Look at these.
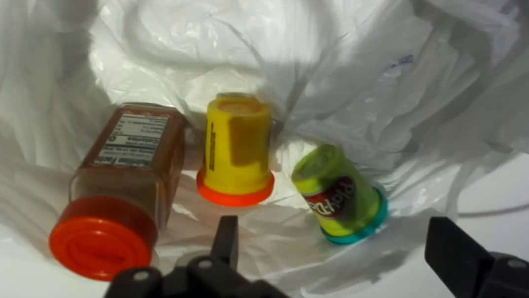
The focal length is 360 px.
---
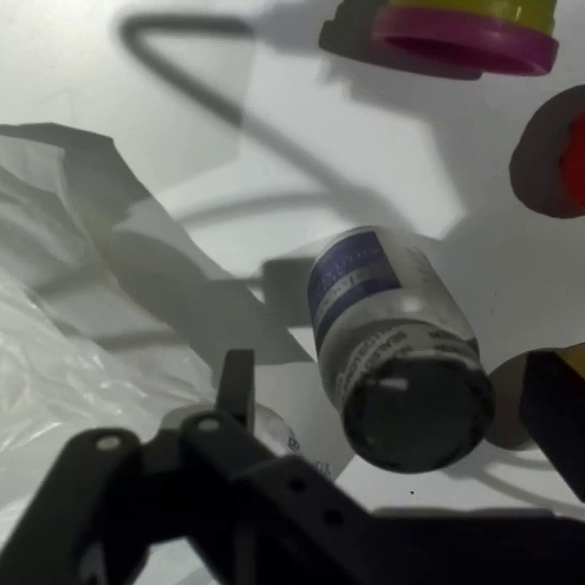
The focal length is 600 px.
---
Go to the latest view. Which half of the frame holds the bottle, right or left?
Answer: Right
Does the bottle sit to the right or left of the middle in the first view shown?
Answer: Left
